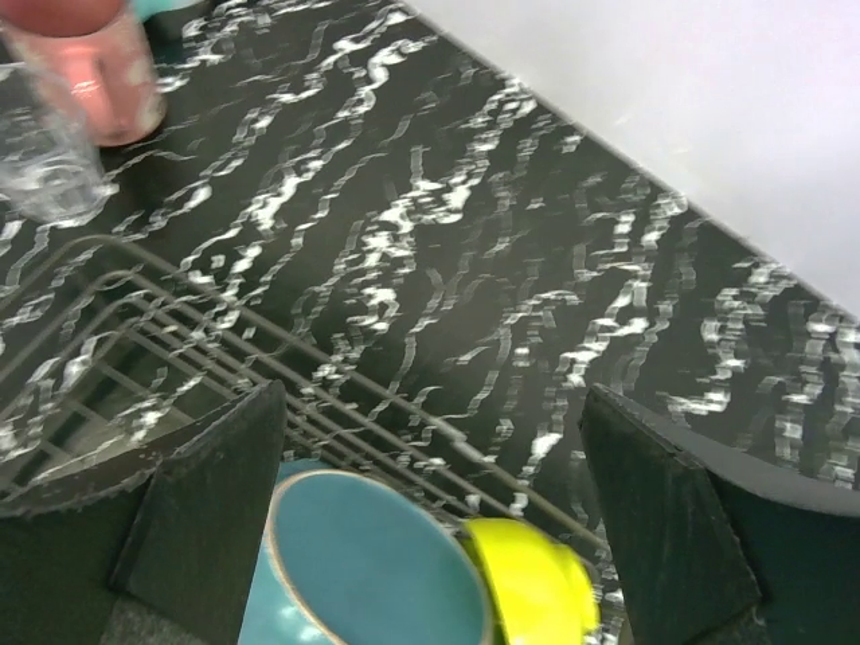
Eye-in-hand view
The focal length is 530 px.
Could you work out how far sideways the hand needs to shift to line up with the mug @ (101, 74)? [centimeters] 24.0 centimeters to the left
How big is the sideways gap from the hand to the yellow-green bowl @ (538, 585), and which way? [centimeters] 5.8 centimeters to the right
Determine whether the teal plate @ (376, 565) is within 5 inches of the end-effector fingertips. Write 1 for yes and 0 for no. 0
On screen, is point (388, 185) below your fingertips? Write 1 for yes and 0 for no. 0
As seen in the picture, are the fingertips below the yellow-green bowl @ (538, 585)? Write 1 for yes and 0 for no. 0
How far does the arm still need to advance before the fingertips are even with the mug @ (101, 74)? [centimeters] about 30.4 centimeters
